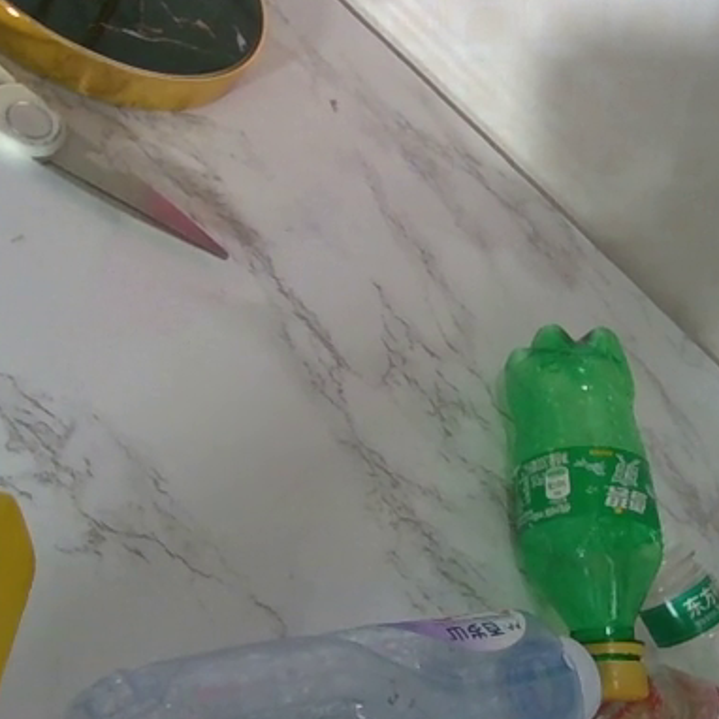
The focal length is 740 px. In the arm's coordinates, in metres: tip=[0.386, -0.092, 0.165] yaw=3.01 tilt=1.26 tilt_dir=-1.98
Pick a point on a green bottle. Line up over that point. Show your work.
Green bottle: pixel (588, 526)
Spot straight below the gripper: (16, 688)
Error right in the image ≈ 0.185 m
Error up in the image ≈ 0.077 m
Image right, in the arm's axes = (cos(yaw), sin(yaw)) = (cos(3.01), sin(3.01)) = (-0.991, 0.131)
Image up, in the arm's axes = (-sin(yaw), cos(yaw)) = (-0.131, -0.991)
Move = error right × image right + error up × image up = 0.185 × (-0.991, 0.131) + 0.077 × (-0.131, -0.991) = (-0.193, -0.052) m
New position = tip + move = (0.386, -0.092) + (-0.193, -0.052) = (0.193, -0.144) m
Distance to move = √((-0.193)² + (-0.052)²) = 0.200 m
Lined up to begin with (within 0.02 m)? 0.200 ≥ 0.02, so no
